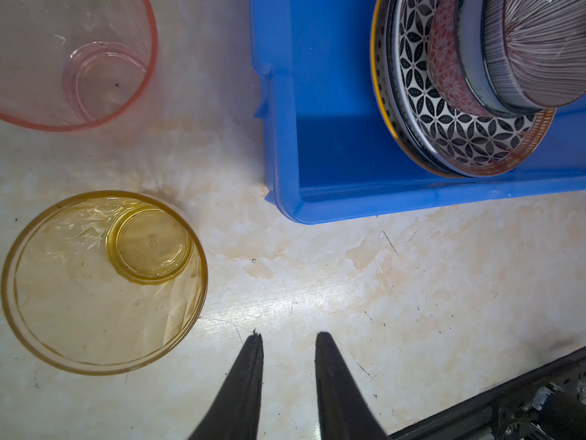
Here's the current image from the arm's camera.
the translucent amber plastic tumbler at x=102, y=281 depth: 19 centimetres
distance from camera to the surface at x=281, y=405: 26 centimetres
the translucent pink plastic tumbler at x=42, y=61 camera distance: 16 centimetres
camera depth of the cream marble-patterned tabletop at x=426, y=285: 31 centimetres
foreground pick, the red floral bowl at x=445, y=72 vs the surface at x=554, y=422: the red floral bowl at x=445, y=72
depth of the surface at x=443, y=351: 33 centimetres
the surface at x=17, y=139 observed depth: 16 centimetres
